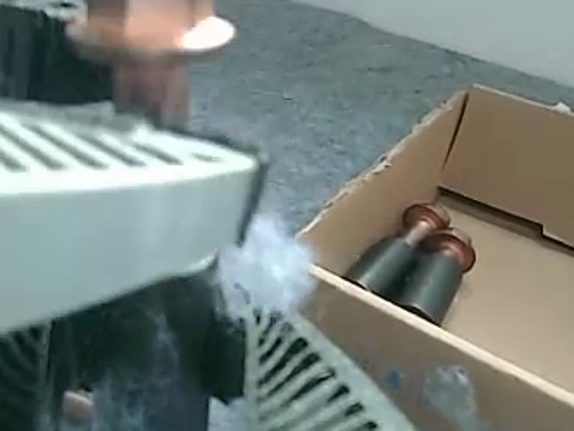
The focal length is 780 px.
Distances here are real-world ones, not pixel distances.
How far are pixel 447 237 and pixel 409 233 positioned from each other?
0.015 metres

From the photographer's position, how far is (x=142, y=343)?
0.109 metres

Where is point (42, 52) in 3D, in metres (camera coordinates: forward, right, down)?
(0.110, -0.036, -0.024)

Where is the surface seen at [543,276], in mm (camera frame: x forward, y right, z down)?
(334, 103, 24)

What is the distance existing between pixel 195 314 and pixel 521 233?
27.0 centimetres

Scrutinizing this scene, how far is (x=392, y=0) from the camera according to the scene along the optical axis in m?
0.523

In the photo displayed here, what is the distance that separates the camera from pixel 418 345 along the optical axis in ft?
0.783

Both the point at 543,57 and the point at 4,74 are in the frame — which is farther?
the point at 543,57

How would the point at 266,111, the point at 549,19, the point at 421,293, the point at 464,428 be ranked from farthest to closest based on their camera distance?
the point at 549,19
the point at 266,111
the point at 421,293
the point at 464,428

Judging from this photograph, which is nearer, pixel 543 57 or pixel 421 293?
pixel 421 293

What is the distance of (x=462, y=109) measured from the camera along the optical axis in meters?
0.362

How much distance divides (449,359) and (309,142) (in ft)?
0.648

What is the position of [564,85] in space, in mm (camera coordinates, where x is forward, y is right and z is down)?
(481, 165, -79)

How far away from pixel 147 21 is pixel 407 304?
212 millimetres

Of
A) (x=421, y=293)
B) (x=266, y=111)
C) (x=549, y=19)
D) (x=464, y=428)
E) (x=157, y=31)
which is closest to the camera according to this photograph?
(x=157, y=31)

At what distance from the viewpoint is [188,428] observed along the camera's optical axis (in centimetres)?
12.0

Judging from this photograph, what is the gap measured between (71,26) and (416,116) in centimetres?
35.6

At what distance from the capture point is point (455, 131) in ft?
1.197

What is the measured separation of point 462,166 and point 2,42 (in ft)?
0.927

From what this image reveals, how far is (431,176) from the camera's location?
0.358 metres

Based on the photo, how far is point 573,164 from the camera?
1.111 feet

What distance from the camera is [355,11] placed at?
543mm

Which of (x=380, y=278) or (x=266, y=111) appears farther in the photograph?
(x=266, y=111)
